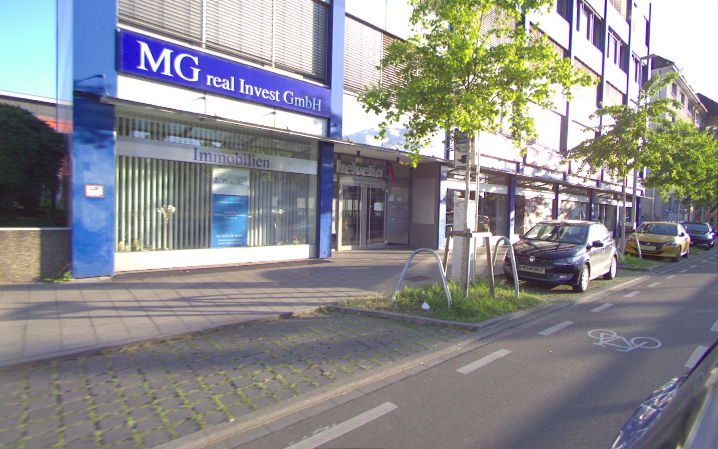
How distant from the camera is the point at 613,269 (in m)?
9.36

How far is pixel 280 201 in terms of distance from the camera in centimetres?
986

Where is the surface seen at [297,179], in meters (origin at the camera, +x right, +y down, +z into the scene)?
(-1.55, -1.07, 10.21)

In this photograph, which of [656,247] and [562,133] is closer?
[656,247]

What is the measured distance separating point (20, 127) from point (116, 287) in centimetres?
428

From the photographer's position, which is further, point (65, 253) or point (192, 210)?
point (192, 210)

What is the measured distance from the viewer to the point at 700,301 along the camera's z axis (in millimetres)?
6887

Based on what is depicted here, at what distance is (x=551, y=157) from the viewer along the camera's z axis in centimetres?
1788

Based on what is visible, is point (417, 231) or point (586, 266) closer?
point (586, 266)

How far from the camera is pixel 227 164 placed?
8369mm

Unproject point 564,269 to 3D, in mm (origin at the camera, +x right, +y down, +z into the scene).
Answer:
(4313, 967, 7600)

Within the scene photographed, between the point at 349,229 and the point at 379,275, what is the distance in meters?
9.71

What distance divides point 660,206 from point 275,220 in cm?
3976

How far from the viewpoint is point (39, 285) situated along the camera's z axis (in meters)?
5.89

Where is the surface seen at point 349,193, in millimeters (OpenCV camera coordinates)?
(-218, -1225, 17427)

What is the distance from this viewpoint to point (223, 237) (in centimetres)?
851

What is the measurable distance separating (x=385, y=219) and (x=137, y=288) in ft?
28.8

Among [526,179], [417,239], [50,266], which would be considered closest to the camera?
[50,266]

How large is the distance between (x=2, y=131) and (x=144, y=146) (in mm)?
2727

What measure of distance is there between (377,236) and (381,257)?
17.9 feet

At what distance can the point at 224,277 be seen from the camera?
697cm

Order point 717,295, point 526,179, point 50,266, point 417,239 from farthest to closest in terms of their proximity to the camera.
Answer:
point 526,179 > point 417,239 > point 717,295 > point 50,266

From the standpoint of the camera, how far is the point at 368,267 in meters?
8.69
